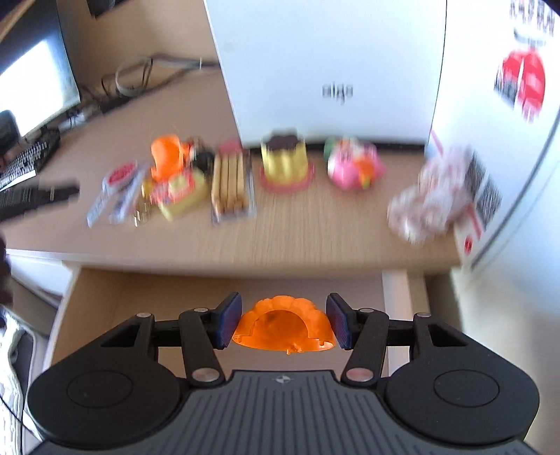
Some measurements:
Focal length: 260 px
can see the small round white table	no
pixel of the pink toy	354,165
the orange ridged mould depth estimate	0.12 m
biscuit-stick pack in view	yes
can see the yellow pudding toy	yes
